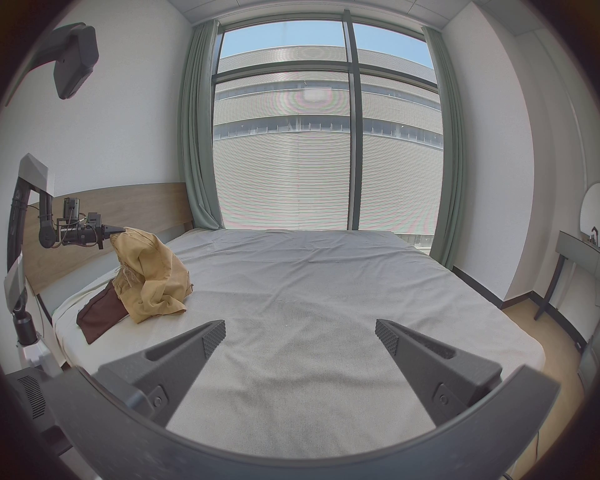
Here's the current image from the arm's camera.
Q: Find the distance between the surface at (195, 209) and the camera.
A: 1.35 m, roughly.
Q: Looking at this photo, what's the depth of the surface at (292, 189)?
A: Approximately 1.49 m.
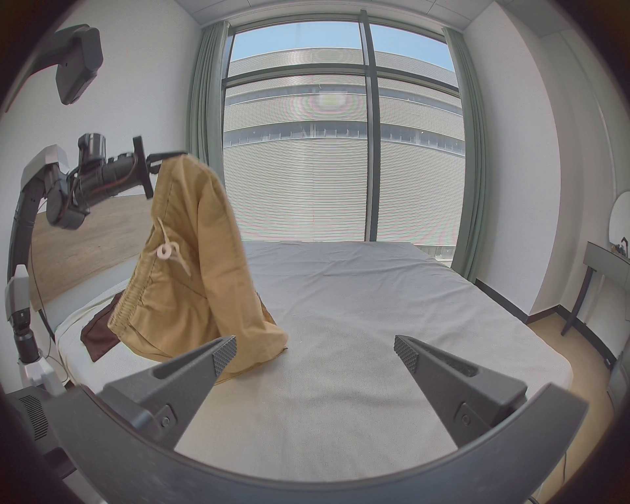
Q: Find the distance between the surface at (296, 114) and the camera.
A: 1.26 m, roughly.
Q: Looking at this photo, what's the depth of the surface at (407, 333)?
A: Approximately 0.42 m.
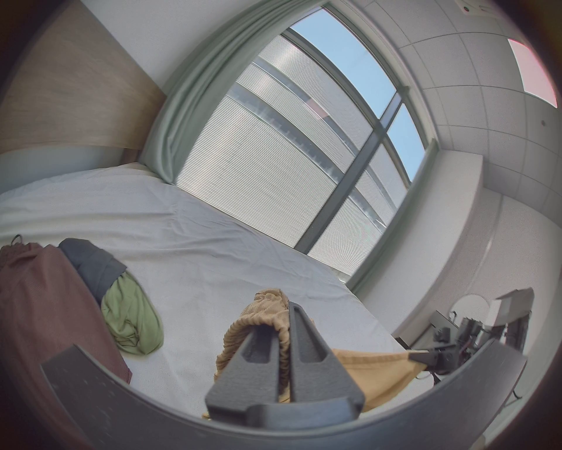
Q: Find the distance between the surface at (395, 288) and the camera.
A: 1.51 m, roughly.
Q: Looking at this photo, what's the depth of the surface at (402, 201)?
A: Approximately 1.71 m.
